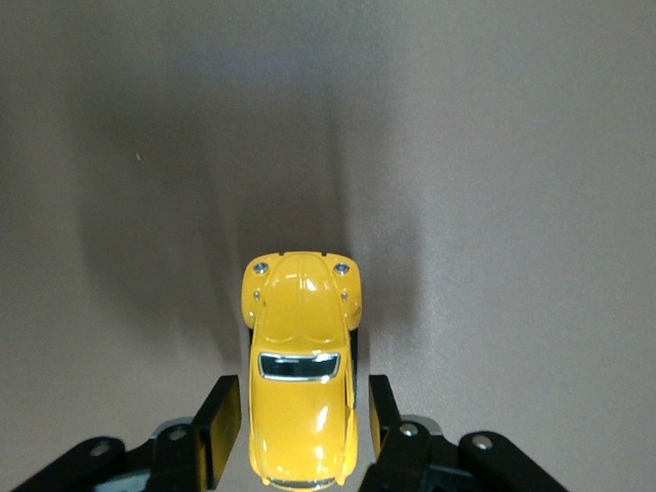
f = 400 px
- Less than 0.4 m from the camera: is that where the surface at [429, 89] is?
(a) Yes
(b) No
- (a)
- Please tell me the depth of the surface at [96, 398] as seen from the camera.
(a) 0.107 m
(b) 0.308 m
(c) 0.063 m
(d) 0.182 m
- (d)
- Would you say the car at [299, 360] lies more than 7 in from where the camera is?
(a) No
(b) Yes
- (a)
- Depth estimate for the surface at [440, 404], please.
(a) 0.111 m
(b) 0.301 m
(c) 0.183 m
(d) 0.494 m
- (c)
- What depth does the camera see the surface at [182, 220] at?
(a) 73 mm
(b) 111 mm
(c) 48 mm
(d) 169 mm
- (d)
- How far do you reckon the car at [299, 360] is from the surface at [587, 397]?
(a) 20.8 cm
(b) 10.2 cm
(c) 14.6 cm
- (c)
